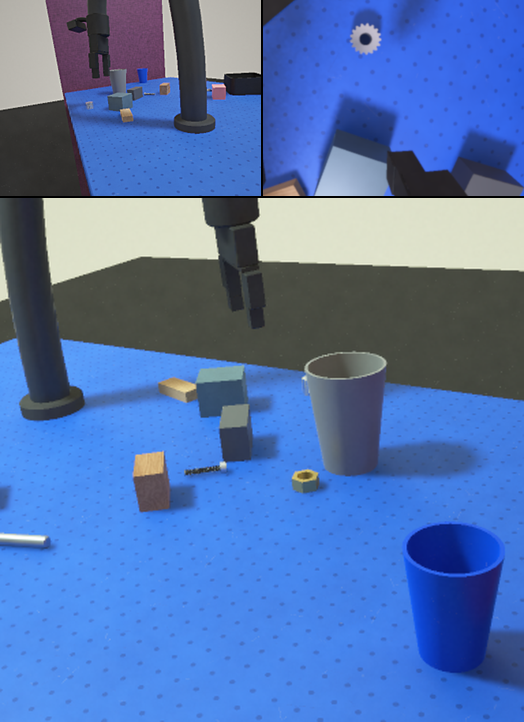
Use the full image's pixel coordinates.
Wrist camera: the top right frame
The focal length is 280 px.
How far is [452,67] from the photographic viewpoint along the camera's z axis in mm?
273

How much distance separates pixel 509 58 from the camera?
11.05 inches

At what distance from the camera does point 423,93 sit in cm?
27.4

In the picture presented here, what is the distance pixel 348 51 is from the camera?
257mm

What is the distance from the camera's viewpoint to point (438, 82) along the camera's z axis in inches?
10.79

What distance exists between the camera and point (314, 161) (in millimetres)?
271

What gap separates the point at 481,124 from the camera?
0.947 feet

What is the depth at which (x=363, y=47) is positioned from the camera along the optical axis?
0.236m

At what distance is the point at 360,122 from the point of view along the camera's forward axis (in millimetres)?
270
